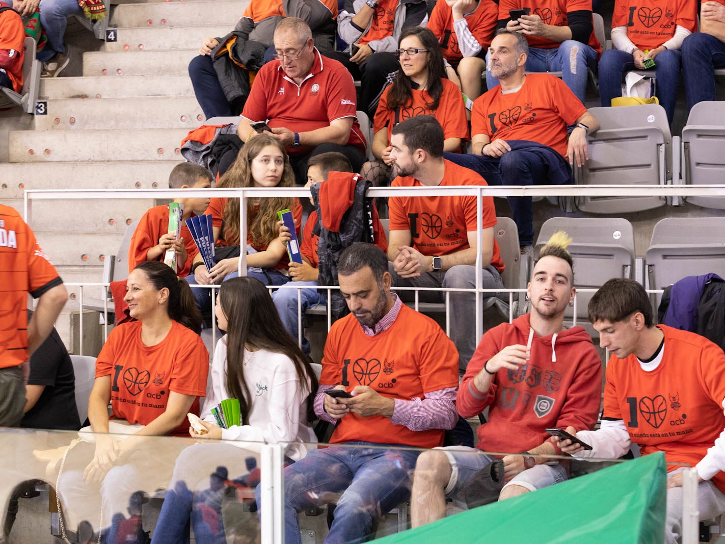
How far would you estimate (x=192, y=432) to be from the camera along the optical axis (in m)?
6.43

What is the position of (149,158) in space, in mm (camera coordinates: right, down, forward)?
(-1454, -772, 11917)

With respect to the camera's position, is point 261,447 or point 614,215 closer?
point 261,447

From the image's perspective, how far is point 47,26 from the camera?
43.2 feet

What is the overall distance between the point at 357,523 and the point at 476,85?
6573 millimetres

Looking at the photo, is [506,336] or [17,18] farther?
[17,18]

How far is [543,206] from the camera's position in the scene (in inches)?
390

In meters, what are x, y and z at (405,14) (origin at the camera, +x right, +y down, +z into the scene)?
(0.29, -1.72, 11.62)

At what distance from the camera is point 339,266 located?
267 inches

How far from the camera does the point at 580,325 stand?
26.7ft

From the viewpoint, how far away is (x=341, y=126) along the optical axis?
31.9 feet

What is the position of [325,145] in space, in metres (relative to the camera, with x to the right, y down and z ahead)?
(-0.20, -0.69, 9.47)

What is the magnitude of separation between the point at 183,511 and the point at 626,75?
640 centimetres

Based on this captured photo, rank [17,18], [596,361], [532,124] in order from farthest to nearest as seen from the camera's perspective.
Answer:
[17,18]
[532,124]
[596,361]

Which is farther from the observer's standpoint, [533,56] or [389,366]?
[533,56]

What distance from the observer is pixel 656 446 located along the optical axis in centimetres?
603

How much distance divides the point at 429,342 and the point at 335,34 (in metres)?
6.12

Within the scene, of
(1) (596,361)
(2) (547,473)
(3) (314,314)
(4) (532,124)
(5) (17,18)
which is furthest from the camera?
(5) (17,18)

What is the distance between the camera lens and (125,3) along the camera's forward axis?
14483 millimetres

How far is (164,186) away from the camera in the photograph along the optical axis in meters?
11.3

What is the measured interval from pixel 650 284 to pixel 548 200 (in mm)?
1656

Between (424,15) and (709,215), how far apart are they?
3.01m

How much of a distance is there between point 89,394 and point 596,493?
439 centimetres
